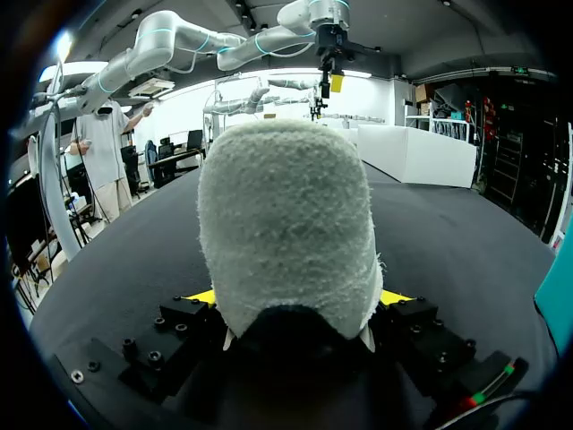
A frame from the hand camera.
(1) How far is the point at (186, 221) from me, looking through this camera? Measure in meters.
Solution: 0.253 m
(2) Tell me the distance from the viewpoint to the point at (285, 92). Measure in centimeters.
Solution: 200.7 cm
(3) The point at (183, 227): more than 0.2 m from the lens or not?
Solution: yep
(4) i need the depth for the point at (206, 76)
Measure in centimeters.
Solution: 329.9 cm
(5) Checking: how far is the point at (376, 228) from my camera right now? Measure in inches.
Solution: 8.9 in
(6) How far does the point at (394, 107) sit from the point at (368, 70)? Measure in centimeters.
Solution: 116.5 cm
